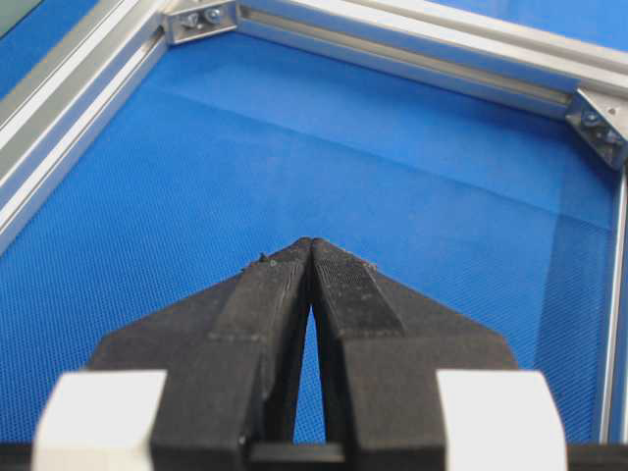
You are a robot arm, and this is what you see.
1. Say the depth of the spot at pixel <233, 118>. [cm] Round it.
The spot at pixel <233, 118> sits about 29 cm away.
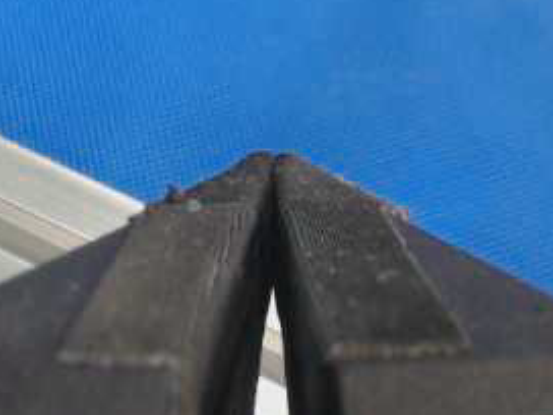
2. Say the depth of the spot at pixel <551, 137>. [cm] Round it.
The spot at pixel <551, 137> sits about 25 cm away.
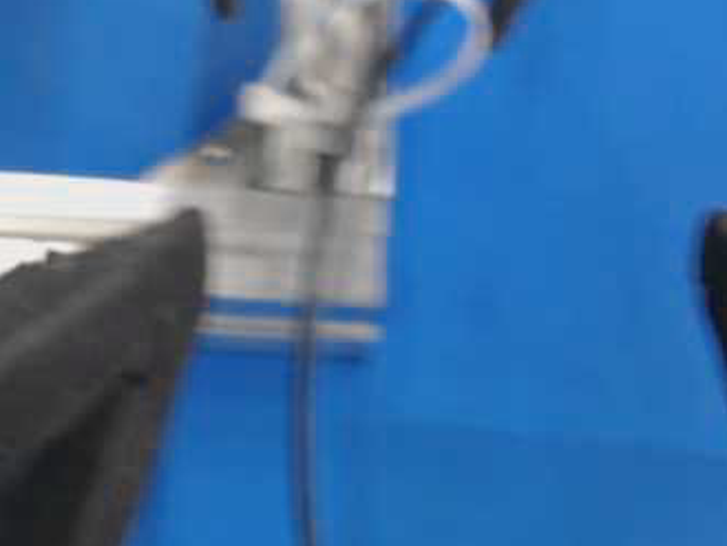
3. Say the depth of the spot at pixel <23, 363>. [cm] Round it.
The spot at pixel <23, 363> sits about 10 cm away.
